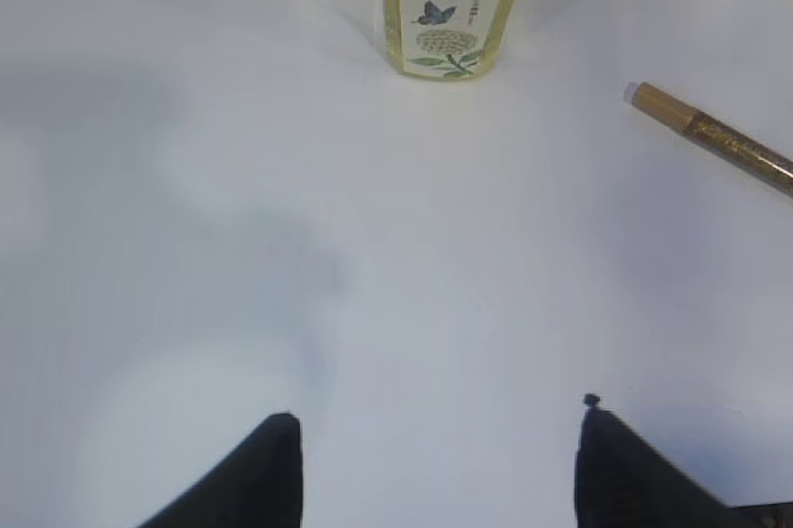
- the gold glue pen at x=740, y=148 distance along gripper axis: 10.0 inches
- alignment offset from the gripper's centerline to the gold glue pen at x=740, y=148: right: 6.4 inches, up: 0.6 inches
